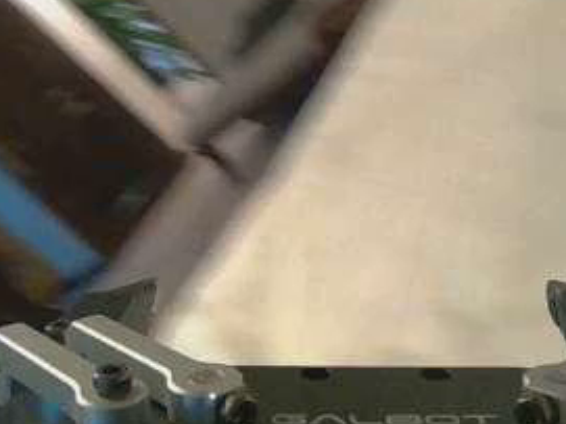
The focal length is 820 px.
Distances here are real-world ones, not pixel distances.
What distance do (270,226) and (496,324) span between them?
0.339 meters

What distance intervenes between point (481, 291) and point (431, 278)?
0.147 ft

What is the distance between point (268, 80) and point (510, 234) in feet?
10.708

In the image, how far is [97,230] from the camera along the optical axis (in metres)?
4.952

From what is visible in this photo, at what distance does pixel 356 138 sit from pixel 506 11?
0.164 meters

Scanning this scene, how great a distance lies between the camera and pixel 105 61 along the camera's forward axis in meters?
5.293

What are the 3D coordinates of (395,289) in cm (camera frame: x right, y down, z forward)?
(6.2, 4.1, 45.2)

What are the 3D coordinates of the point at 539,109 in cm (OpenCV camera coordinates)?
(14.5, -5.7, 45.1)

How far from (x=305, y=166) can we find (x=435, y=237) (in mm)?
298

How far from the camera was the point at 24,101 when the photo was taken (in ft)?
16.096

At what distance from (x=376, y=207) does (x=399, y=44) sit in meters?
0.328

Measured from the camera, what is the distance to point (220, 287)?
679 mm

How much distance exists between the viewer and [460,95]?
56.9cm

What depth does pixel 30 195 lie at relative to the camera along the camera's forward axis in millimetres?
4783

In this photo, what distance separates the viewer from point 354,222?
1.837 ft

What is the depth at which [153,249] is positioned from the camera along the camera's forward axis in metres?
4.420

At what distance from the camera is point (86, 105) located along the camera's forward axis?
510.2 centimetres

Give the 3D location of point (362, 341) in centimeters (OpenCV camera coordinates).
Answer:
(4.2, 6.8, 44.5)
